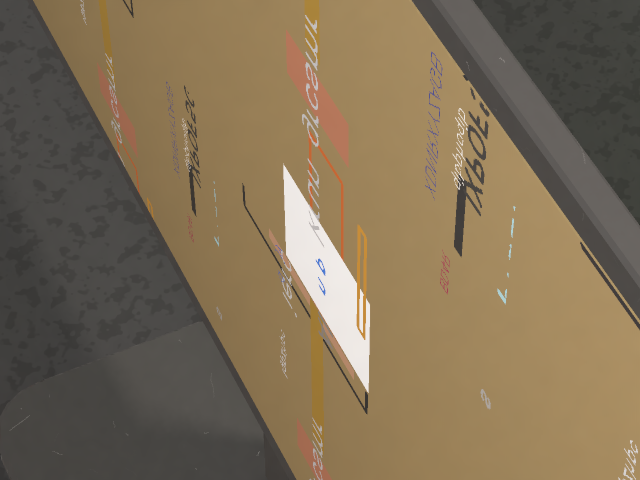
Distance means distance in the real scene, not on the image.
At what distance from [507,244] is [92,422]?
1.351 ft

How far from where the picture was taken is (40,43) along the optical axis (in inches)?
38.89

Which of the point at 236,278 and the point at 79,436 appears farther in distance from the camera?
the point at 79,436

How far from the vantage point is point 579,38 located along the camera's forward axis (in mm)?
987

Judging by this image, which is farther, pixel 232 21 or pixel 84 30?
pixel 84 30

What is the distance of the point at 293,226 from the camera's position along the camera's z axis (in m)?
0.616

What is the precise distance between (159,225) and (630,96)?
10.65 inches

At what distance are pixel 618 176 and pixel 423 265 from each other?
433 millimetres

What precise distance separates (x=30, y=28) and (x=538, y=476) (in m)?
0.561

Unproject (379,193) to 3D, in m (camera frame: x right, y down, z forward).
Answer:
(0.015, -0.012, 0.528)

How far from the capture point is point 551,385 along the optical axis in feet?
1.511

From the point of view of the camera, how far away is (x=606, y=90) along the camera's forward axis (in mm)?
966

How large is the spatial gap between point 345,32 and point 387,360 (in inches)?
4.16

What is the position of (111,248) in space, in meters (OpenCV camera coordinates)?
(-0.091, 0.004, 0.909)

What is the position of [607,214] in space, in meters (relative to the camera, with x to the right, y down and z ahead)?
(0.056, -0.005, 0.410)

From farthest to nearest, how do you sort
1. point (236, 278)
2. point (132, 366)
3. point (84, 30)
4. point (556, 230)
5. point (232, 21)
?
point (132, 366) > point (84, 30) > point (236, 278) > point (232, 21) > point (556, 230)

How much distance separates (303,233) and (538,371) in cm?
15.6

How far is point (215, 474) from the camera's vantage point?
823 mm

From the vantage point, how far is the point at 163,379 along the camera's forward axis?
85.2 centimetres

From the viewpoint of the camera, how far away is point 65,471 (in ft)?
2.706

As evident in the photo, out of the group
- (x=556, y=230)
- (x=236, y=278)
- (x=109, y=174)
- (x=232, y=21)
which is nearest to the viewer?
(x=556, y=230)

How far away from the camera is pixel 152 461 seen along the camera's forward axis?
82.7 cm
